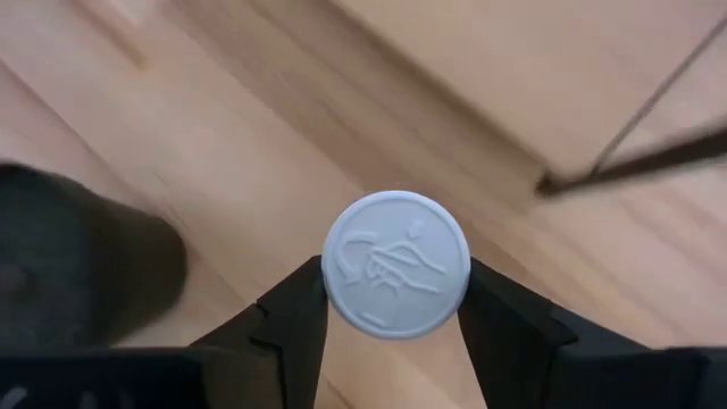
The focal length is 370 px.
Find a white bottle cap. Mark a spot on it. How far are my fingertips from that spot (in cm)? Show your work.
Where the fingertips would meet: at (397, 268), depth ≈ 10.9 cm
White bottle cap: at (394, 263), depth ≈ 9.4 cm
Ahead = object depth - fingertip depth = 9.4 - 10.9 = -1.5 cm
Right of the fingertips ≈ -0.2 cm
Down from the fingertips ≈ -0.4 cm
Total distance = sqrt(ahead^2 + right^2 + down^2) = sqrt((-1.5)^2 + (-0.2)^2 + (-0.4)^2) = 1.6 cm
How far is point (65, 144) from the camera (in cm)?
28.9
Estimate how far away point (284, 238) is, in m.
0.26
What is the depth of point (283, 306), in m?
0.07
